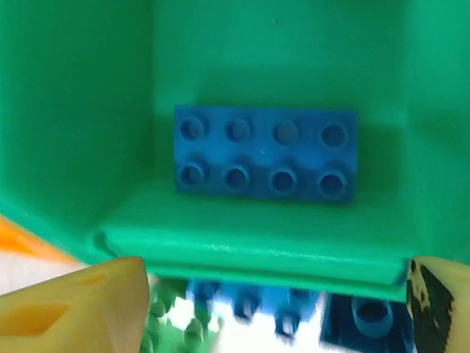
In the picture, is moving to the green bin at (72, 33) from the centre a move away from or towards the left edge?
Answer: towards
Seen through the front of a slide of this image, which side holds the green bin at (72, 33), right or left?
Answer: left
